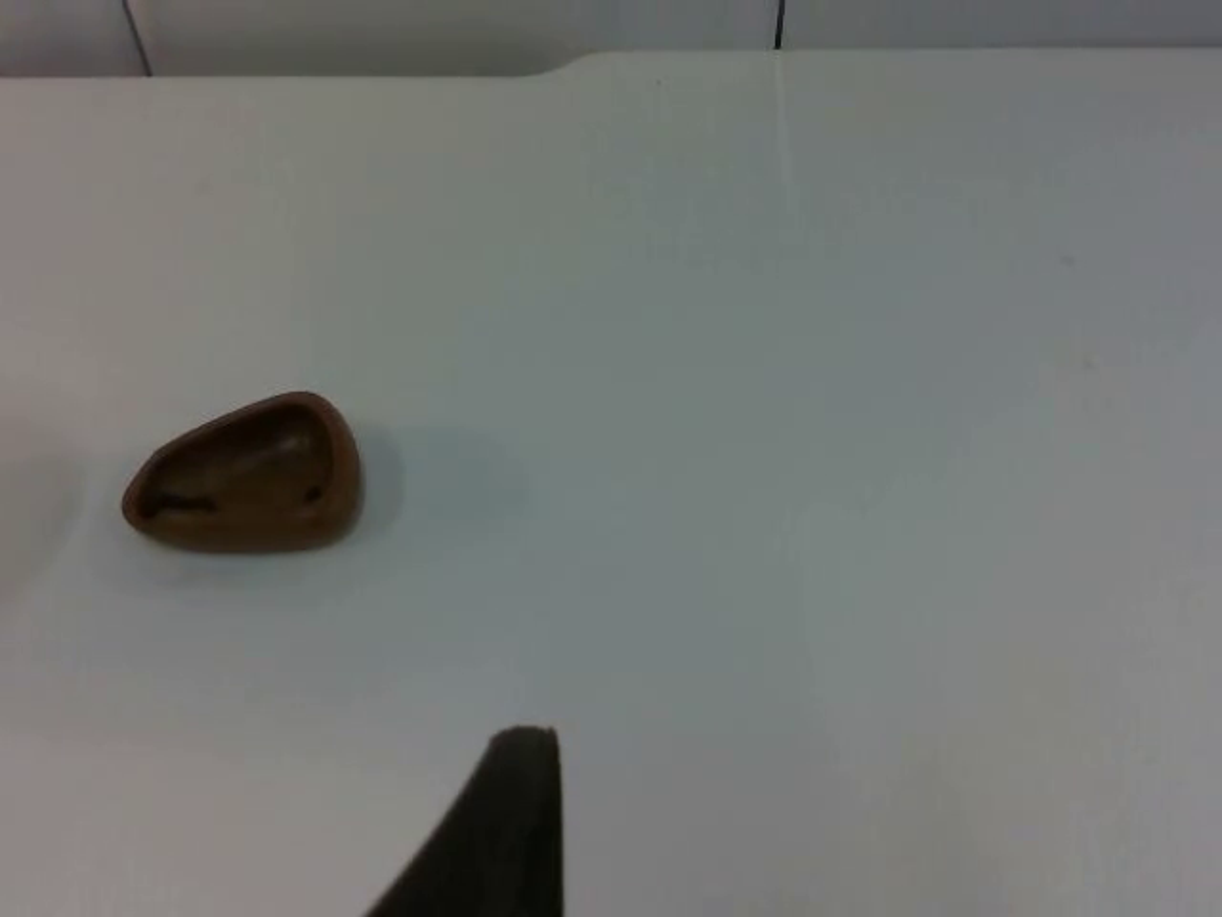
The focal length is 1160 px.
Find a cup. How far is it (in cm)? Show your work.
Pixel: (243, 478)
Edge pixels: (123, 515), (358, 456)
Size in the image = sqrt((358 - 123)^2 + (515 - 456)^2) = 242 px
True size ≈ 9.6 cm
Depth = focal length * true size / size in the image = 1160 * 9.6 / 242 = 46.0 cm
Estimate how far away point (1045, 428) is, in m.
0.516
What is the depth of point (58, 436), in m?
0.525
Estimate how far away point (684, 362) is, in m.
0.548
